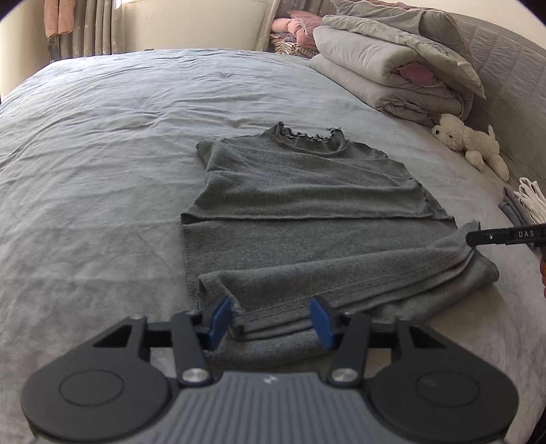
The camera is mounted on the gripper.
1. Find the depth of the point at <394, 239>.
26.4 cm.
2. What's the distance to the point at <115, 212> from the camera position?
22.1 cm.
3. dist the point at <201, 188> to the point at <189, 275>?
11.3 cm.
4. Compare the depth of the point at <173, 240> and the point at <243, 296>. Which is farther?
The point at <173, 240>.
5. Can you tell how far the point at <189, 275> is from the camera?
19.2 cm.
